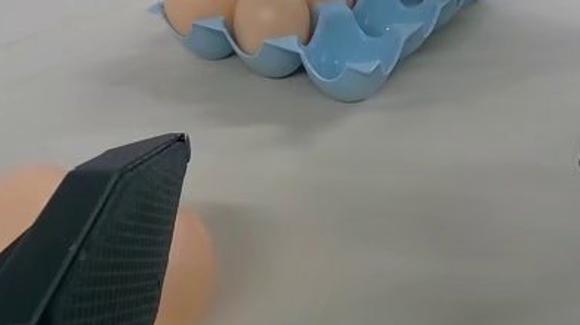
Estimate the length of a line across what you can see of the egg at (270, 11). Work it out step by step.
True size ≈ 3.6 cm
Opposite edges: (235, 20), (307, 3)
Size in the image = √((307 - 235)² + (20 - 3)²) = 74 px
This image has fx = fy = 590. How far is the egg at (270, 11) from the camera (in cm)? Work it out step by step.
Depth = focal length × true size / size in the image = 590 × 3.6 / 74 = 28.7 cm
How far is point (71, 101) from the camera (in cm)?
28.8
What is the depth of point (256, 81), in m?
0.304
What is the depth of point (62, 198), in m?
0.072
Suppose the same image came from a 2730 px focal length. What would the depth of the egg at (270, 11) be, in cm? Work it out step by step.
Depth = focal length × true size / size in the image = 2730 × 3.6 / 74 = 132.8 cm
